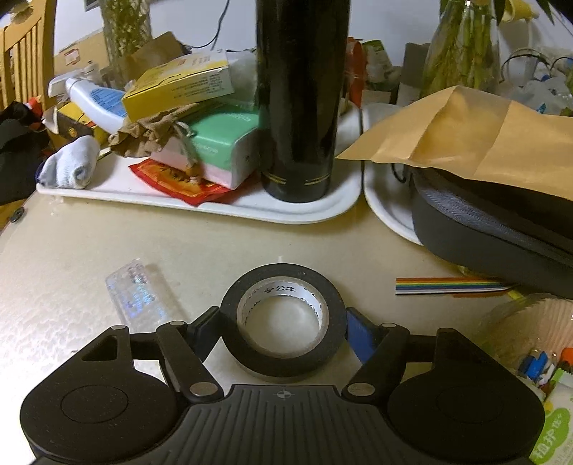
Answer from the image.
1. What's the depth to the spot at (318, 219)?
19.0 centimeters from the camera.
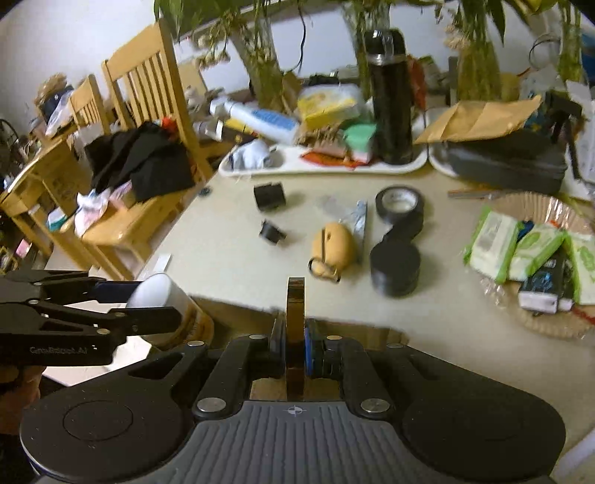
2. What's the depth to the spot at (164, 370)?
7.2 centimeters from the camera.
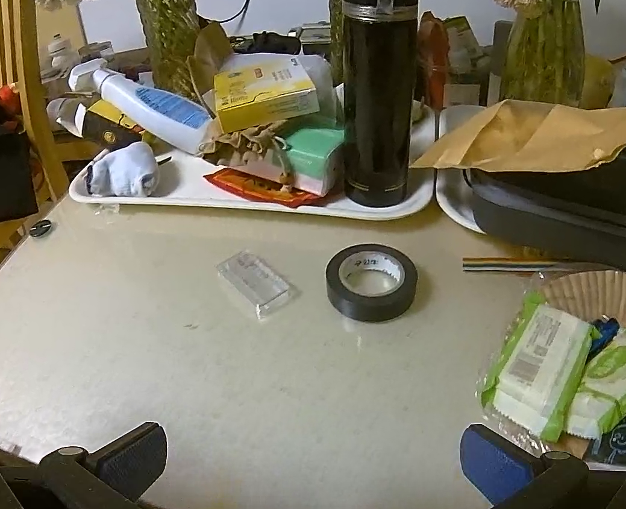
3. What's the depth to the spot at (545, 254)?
36.3 centimeters from the camera.
